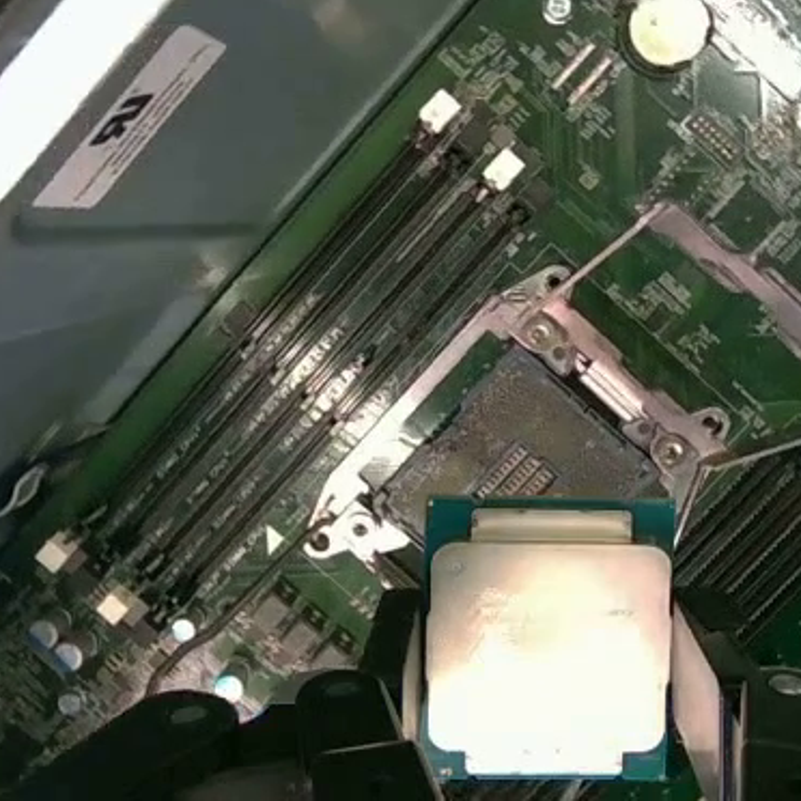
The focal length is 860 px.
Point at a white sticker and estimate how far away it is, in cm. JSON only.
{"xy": [188, 57], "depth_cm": 11.1}
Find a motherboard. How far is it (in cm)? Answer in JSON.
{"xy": [647, 246], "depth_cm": 22.4}
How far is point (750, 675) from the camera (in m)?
0.113
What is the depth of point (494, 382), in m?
0.224
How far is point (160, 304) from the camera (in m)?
0.197
